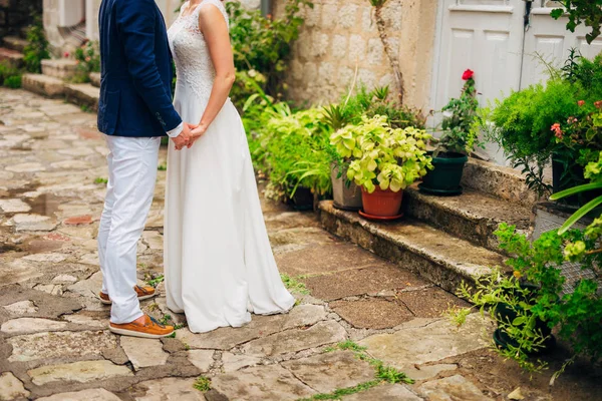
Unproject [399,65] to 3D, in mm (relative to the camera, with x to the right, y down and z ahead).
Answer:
(790, -1079, 6090)

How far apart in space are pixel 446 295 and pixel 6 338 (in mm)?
2395

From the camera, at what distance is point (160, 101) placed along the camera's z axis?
3568 mm

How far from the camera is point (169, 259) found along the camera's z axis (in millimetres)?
4125

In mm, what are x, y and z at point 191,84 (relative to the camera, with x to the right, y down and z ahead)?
(-561, -591, 3887)

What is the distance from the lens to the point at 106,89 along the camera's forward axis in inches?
144

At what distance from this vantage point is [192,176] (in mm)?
3920

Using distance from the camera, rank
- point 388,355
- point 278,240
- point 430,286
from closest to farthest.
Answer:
1. point 388,355
2. point 430,286
3. point 278,240

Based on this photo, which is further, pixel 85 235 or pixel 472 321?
pixel 85 235

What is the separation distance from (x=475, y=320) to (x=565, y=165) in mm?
977

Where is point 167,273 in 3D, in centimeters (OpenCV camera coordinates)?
(-73, 40, 414)

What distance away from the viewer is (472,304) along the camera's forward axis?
428 centimetres

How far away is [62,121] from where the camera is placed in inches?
378

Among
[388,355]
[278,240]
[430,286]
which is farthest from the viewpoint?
[278,240]

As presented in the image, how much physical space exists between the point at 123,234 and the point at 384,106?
2.61m

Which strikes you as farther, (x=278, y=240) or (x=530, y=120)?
(x=278, y=240)

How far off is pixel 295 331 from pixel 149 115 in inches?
51.9

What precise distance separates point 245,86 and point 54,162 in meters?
2.03

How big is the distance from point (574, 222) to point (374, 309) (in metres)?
1.31

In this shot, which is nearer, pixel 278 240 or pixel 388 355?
pixel 388 355

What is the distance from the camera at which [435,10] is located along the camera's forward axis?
19.2ft

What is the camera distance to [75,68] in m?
11.6

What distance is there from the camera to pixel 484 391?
3.32 metres
